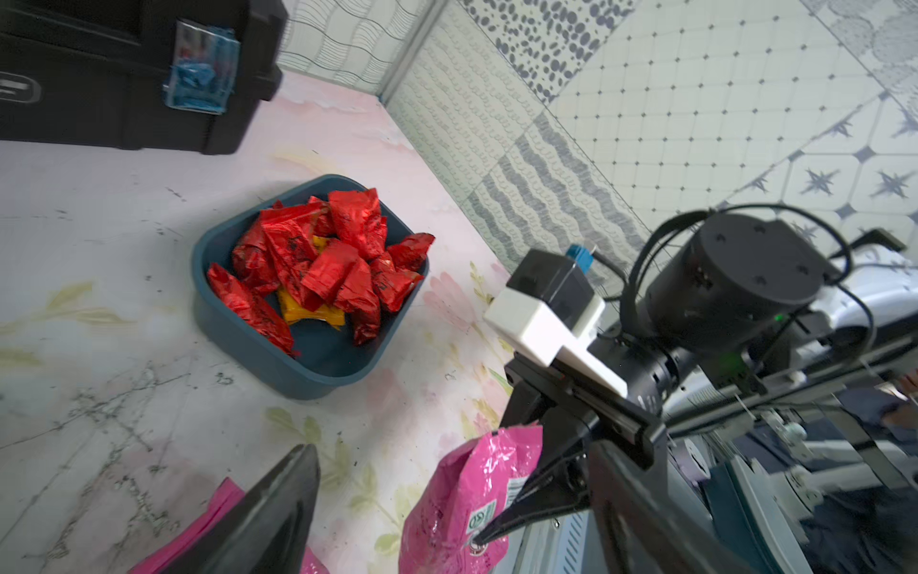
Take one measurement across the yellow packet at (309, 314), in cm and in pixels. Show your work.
Real size ≈ 5.8 cm
Opposite edges: (280, 304), (340, 326)
Apparent size = √((340 − 280)² + (326 − 304)²) = 64 px
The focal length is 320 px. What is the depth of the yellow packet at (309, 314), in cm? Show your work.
Depth = focal length × real size ÷ apparent size = 320 × 5.8 ÷ 64 = 29.0 cm
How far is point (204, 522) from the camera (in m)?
0.186
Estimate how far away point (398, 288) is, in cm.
35.1
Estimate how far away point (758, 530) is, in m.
0.620
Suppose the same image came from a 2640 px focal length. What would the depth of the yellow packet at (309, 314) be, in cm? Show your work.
Depth = focal length × real size ÷ apparent size = 2640 × 5.8 ÷ 64 = 239.2 cm
